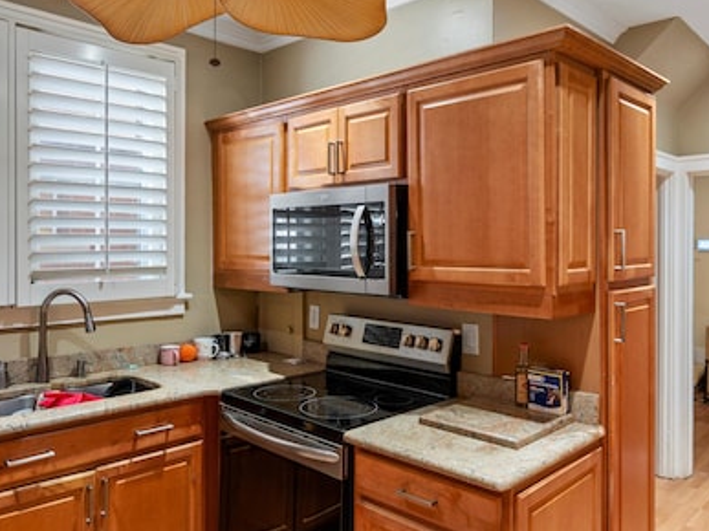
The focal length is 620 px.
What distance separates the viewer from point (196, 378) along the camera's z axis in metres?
2.88

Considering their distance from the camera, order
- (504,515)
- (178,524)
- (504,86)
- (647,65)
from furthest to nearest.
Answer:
(647,65) > (178,524) > (504,86) > (504,515)

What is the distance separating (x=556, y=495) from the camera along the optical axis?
181 cm

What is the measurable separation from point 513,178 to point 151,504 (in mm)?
1887

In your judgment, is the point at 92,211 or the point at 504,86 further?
the point at 92,211

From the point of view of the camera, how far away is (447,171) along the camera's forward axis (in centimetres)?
213

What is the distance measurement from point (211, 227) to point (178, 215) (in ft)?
0.71

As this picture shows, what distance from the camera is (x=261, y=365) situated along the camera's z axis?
10.3ft

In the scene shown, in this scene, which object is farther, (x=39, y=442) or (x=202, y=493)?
(x=202, y=493)

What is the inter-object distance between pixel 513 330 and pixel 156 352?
6.02 ft

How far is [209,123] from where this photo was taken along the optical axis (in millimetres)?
3378

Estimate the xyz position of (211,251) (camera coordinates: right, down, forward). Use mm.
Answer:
(-771, -77, 3461)

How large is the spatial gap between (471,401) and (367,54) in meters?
1.67

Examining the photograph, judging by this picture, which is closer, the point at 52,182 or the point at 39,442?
the point at 39,442

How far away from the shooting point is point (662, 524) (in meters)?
3.24

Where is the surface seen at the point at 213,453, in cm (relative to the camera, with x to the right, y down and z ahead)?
(-59, 79, 268)

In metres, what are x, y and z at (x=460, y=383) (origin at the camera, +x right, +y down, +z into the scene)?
(0.44, 0.48, 2.48)

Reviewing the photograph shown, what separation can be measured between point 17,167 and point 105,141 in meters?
0.40

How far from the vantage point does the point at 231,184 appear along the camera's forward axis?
327cm

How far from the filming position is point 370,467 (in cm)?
198

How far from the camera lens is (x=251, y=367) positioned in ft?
10.2

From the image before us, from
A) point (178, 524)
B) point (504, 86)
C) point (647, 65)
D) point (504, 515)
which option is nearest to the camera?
point (504, 515)

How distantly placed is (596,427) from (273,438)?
114 cm
